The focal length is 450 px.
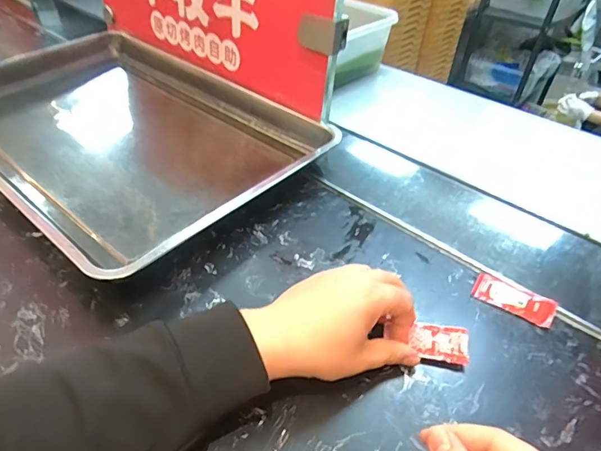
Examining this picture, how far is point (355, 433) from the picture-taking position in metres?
0.36

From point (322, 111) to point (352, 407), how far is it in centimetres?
40.0

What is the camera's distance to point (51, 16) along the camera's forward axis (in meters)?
1.14

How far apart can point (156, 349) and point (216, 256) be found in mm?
197

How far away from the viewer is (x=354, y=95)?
2.892ft

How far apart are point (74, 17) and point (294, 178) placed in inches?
36.37

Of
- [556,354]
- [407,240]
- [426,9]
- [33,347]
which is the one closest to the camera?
[33,347]

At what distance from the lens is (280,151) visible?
0.66 m

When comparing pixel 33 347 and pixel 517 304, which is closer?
pixel 33 347

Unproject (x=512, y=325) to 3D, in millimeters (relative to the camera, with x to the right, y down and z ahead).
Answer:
(206, 98, 456)

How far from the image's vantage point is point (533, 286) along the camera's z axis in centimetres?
49.2

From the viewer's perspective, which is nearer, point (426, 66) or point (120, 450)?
point (120, 450)

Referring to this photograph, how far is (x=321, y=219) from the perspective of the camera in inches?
21.93

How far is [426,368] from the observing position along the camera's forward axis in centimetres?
41.5

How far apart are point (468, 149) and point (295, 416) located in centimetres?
68.7

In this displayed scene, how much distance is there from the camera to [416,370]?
413mm

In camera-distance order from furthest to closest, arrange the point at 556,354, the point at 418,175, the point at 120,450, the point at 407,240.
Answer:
the point at 418,175 → the point at 407,240 → the point at 556,354 → the point at 120,450

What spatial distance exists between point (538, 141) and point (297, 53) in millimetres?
509

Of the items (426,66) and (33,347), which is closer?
(33,347)

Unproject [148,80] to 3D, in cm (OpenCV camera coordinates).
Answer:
(-26.7, -25.4, 76.8)

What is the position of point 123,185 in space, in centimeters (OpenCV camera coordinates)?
(-23.0, -5.1, 56.3)

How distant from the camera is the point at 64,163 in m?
0.59

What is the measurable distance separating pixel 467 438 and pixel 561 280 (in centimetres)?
27.1
